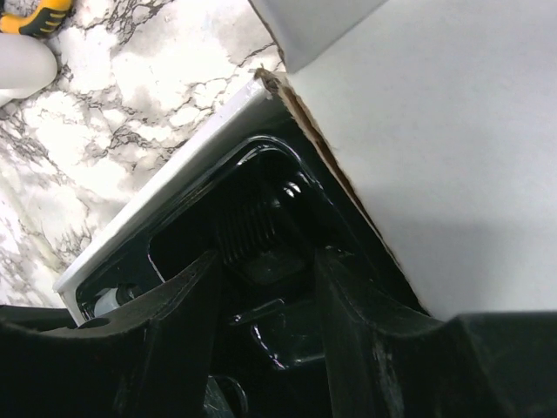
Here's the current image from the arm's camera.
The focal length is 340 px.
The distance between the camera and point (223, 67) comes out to 16.8cm.
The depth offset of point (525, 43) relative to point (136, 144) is -16.2cm.
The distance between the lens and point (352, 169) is 8.4cm.
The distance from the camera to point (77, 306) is 20.7cm.
